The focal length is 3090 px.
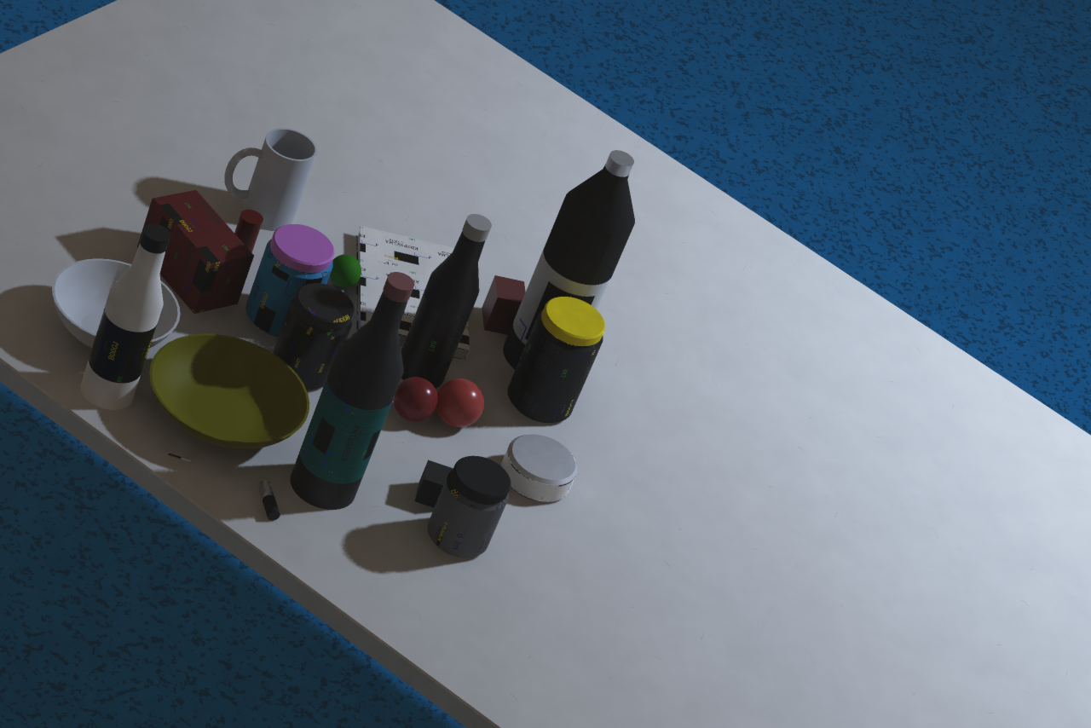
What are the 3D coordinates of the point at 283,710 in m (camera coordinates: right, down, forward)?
(-0.375, 0.496, 4.416)

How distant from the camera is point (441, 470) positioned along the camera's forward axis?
11.427ft

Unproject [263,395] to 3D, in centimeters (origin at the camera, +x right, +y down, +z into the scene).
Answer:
(-32.2, 3.6, 352.3)

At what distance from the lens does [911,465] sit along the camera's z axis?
12.616 feet

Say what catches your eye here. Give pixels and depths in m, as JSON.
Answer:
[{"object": "jar", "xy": [314, 332], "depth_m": 3.513}, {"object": "bottle", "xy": [446, 307], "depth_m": 3.569}]

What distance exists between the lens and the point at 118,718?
4.299 m

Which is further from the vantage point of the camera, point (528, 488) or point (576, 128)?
point (576, 128)

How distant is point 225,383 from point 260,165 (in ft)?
1.129

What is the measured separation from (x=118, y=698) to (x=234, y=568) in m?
0.354

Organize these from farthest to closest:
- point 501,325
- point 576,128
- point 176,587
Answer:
point 176,587 > point 576,128 > point 501,325

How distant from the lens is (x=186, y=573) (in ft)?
14.987

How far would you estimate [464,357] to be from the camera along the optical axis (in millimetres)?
3713

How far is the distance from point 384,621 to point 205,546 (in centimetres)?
135.6

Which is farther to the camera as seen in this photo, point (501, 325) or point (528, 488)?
point (501, 325)

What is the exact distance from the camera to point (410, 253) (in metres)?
3.815

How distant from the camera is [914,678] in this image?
3530mm

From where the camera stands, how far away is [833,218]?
19.372ft

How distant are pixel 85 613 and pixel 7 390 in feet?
1.562
